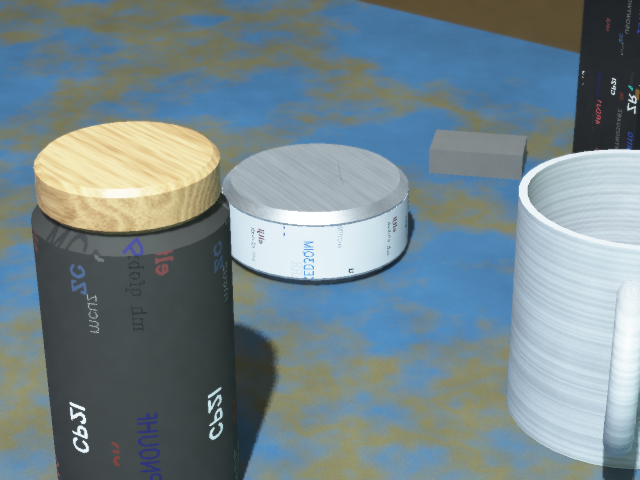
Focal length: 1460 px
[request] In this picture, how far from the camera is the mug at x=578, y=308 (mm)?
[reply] 499 millimetres
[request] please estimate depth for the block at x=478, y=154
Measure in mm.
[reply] 743 millimetres
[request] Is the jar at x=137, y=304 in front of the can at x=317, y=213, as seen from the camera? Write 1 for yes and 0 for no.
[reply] 1
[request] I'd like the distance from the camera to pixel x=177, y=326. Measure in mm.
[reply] 451 millimetres
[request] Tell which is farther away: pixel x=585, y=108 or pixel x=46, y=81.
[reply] pixel x=46, y=81
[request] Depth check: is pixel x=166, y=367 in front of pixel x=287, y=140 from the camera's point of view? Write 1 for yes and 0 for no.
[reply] 1
